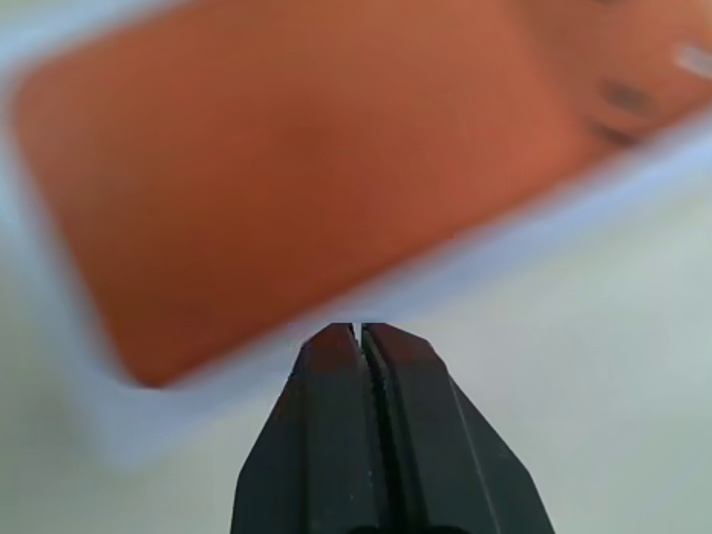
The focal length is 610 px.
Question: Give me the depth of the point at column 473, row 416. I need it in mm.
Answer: 71 millimetres.

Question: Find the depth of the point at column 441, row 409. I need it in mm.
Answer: 70 millimetres.

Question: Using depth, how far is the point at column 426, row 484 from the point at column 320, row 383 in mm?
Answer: 19 millimetres.

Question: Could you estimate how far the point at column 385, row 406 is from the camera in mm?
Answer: 71 millimetres.

